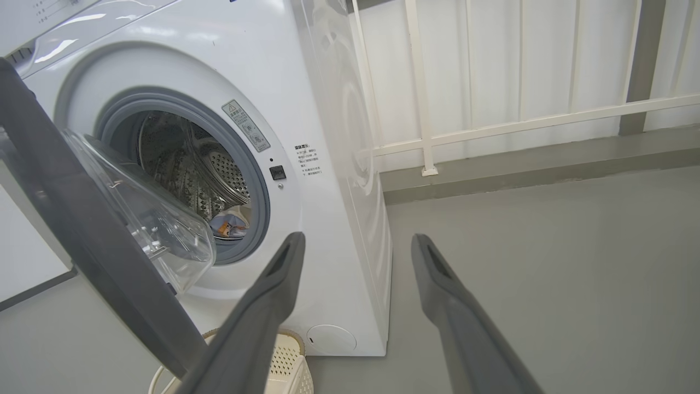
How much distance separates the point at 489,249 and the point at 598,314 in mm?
292

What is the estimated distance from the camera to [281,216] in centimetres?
44.5

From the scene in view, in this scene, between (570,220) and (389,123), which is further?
(389,123)

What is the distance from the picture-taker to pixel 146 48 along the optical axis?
34.9 cm

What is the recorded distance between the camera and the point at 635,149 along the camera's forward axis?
988mm

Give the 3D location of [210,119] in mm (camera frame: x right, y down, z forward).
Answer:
(-203, -111, 383)

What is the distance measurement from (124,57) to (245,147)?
0.670 ft

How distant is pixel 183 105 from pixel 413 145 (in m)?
0.902

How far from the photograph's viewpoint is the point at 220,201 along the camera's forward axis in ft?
2.504

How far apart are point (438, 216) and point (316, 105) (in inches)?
31.66

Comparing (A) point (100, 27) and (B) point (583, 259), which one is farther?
(B) point (583, 259)

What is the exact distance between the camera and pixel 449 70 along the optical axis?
102.8 centimetres

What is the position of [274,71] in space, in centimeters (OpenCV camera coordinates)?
(-9.4, -15.4, 33.0)

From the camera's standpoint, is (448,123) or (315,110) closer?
(315,110)

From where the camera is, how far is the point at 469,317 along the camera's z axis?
66 millimetres

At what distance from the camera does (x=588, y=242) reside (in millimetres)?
717

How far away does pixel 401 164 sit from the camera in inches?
48.46

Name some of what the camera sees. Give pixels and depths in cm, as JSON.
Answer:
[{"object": "machine", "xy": [328, 164], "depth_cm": 37.1}, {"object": "white railing", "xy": [492, 125], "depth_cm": 109.5}]
